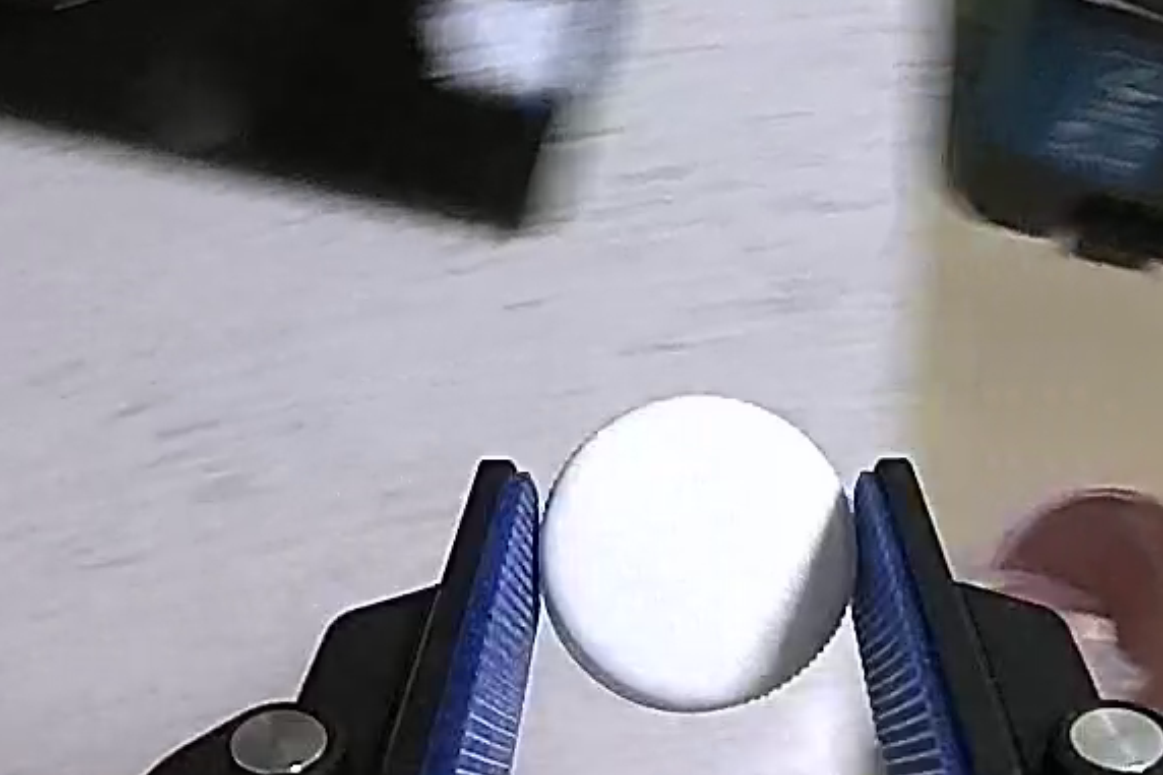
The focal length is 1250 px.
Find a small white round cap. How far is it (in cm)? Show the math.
Position in the image: (696, 531)
Edge pixels: (697, 395), (697, 710)
Span in pixels = 710 - 395 = 315 px
Real span ≈ 3.2 cm
Depth = focal length × real span / span in pixels = 1250 × 3.2 / 315 = 12.7 cm
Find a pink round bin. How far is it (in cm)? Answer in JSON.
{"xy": [1137, 578], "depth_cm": 88.4}
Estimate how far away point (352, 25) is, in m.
0.34
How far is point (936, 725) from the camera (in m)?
0.09
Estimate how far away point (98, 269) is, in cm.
29.8
